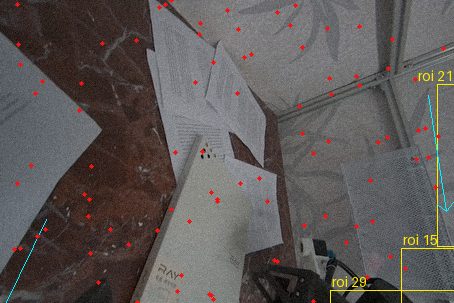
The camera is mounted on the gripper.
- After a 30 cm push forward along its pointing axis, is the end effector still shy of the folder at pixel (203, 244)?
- Nope
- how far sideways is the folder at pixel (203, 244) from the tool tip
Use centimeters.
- Left: 0.7 cm
